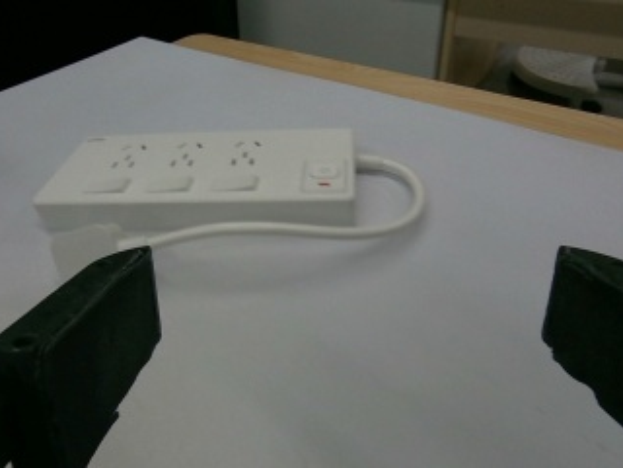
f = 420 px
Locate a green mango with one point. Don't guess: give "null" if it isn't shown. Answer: null
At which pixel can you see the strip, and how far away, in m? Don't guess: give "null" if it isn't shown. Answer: (201,176), 0.28 m
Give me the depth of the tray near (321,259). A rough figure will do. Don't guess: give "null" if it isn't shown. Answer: null
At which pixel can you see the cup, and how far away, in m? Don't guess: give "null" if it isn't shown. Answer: null
